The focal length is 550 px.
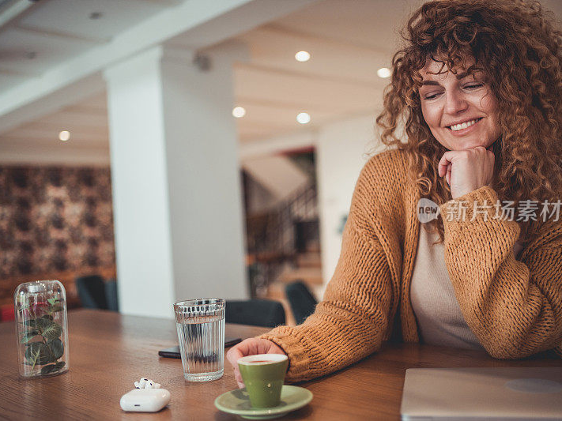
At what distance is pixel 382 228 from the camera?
1195mm

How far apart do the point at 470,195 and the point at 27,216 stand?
8.36 m

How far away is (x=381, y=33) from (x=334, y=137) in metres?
3.84

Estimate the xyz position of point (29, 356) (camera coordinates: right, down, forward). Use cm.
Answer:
(-50, 29, 111)

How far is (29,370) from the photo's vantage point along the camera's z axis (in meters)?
1.11

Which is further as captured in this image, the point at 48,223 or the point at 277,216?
the point at 277,216

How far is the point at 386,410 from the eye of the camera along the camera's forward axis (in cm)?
76

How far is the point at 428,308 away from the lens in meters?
1.22

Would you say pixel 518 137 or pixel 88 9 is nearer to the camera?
pixel 518 137

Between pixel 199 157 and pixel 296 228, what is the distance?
24.3 ft

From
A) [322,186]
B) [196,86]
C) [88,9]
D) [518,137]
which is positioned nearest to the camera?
[518,137]

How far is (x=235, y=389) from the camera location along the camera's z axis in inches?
36.3

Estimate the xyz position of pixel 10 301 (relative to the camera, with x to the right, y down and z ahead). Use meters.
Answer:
(-3.52, 1.18, 7.17)

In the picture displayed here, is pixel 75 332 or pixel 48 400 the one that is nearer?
pixel 48 400

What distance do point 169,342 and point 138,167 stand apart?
8.41 feet

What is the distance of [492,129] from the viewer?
1.15m

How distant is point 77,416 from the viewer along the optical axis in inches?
32.8

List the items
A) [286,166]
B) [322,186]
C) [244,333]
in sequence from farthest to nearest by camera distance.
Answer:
[286,166] > [322,186] > [244,333]

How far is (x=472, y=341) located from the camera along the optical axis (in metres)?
1.19

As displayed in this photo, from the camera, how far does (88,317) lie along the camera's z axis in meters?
1.95

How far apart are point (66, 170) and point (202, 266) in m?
5.88

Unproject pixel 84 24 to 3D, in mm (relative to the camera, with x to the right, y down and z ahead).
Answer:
(-1235, -1170, 3459)

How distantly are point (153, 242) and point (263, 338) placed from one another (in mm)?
2854
